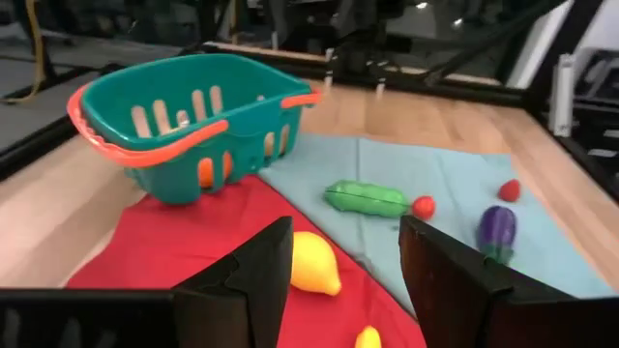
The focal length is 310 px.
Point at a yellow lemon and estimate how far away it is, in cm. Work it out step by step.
Pixel: (314, 278)
Edges: (315, 292), (318, 236)
Size in pixels = sqrt((318 - 315)**2 + (292 - 236)**2) = 56 px
True size ~ 4.3 cm
Depth = focal length * true size / size in pixels = 310 * 4.3 / 56 = 23.8 cm
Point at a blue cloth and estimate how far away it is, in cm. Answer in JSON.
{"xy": [460, 178], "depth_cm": 40.1}
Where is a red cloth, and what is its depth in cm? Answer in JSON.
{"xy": [170, 240], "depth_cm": 27.4}
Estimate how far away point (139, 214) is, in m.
0.29
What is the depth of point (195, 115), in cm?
41.7
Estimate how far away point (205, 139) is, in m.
0.27
